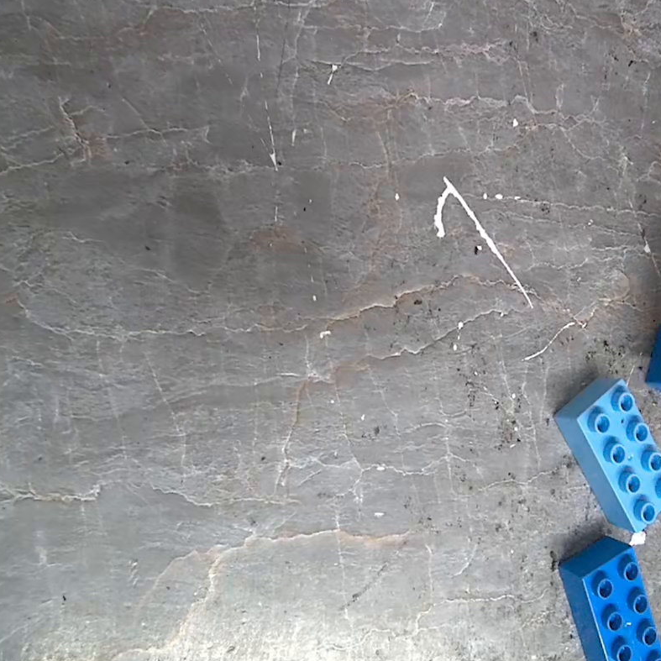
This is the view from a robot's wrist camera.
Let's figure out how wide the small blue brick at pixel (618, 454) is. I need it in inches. 1.3 inches
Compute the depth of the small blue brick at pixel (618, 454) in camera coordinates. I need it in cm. 26.3 centimetres
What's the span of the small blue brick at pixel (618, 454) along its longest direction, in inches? 2.7 inches
